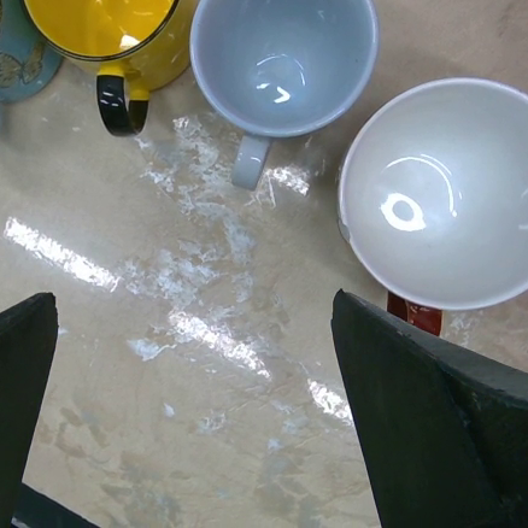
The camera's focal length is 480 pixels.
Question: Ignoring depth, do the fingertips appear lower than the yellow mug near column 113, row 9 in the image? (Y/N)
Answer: Y

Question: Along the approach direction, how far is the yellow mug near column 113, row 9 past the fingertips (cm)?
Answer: 23.9 centimeters

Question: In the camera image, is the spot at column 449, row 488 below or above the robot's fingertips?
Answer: below

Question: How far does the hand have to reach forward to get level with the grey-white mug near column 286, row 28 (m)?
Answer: 0.177 meters

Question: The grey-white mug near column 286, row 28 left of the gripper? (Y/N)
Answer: N

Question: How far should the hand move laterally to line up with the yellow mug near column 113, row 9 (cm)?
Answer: left: 5.4 centimeters

